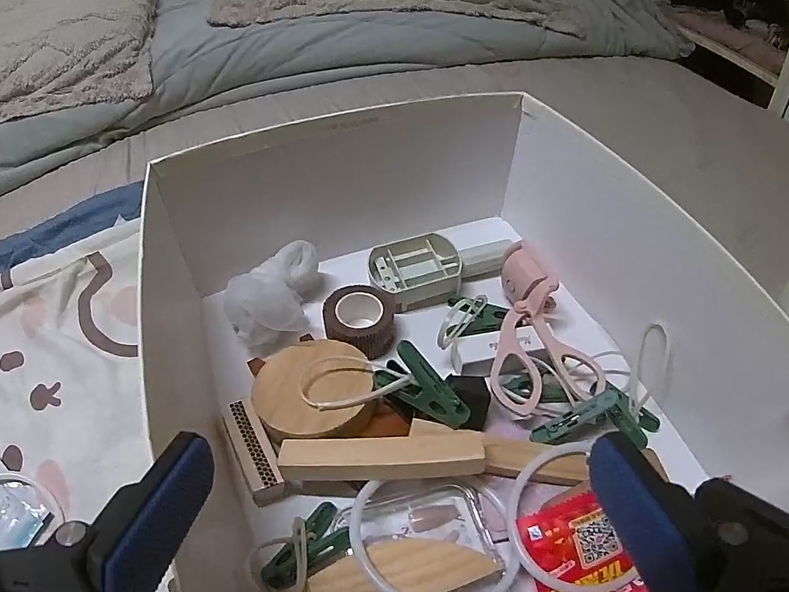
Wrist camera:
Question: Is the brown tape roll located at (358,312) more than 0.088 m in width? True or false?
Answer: false

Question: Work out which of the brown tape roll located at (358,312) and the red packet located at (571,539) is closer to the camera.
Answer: red packet

